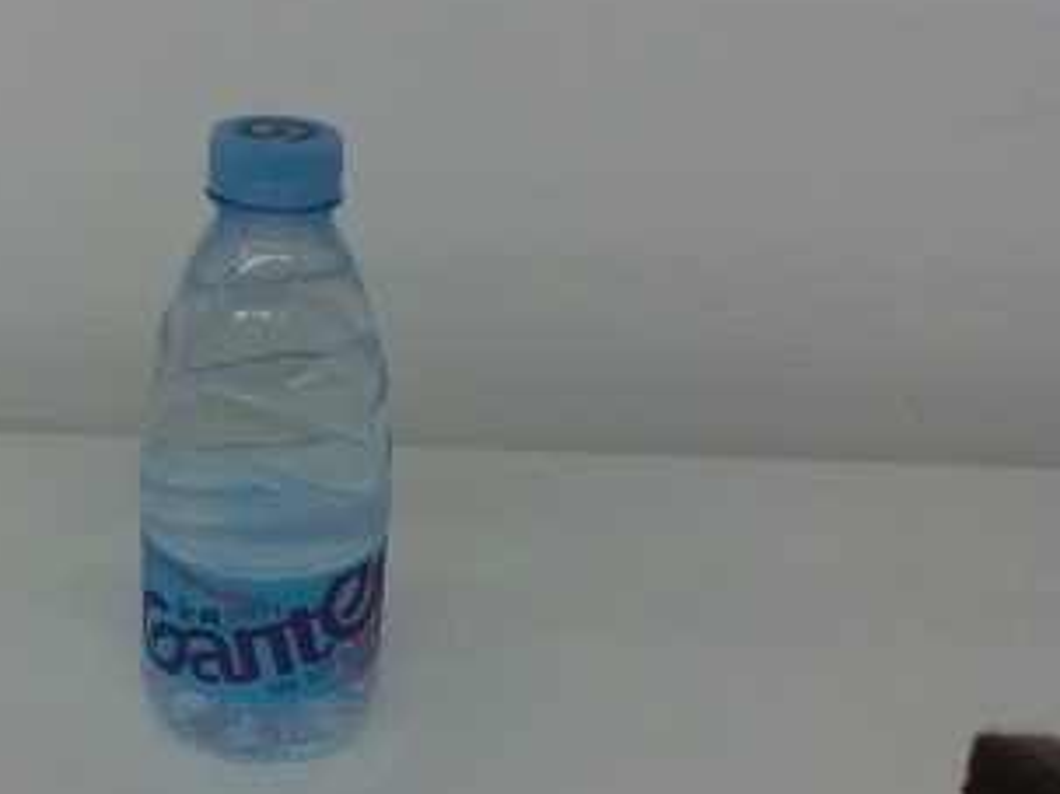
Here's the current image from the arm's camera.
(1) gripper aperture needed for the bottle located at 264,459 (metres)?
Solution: Somewhere near 0.062 metres.
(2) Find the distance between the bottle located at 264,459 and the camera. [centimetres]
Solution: 39.0 centimetres or so.
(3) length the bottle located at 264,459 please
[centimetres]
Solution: I'd put the bottle located at 264,459 at 16.8 centimetres.
